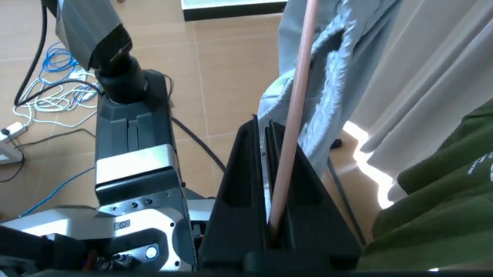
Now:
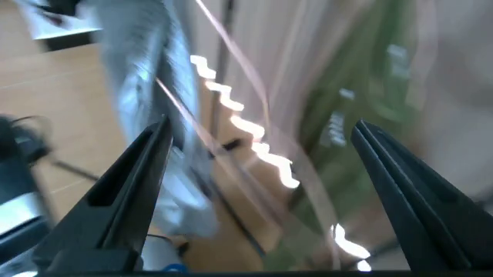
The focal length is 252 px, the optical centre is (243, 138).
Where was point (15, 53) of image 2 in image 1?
[163, 19]
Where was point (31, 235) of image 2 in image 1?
[163, 180]
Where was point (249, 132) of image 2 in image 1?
[355, 138]
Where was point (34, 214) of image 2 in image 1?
[168, 163]
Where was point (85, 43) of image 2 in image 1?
[216, 17]
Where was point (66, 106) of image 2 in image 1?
[189, 71]
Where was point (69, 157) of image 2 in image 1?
[183, 116]
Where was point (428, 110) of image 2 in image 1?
out of view
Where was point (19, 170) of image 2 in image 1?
[164, 122]
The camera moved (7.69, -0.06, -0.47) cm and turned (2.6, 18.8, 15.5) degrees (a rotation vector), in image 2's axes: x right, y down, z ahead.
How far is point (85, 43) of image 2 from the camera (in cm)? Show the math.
Same point in image 1: (216, 17)
Lens distortion: small
Corrected for the turn = (216, 17) rotated by (-2.6, -18.8, -15.5) degrees = (94, 42)
Disparity in x = 94 - 85 = 9 px, too small to triangulate
Estimated depth ≈ 179.5 cm
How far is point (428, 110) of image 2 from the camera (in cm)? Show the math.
Same point in image 1: out of view, so can't triangulate
Estimated depth ≈ 55.3 cm
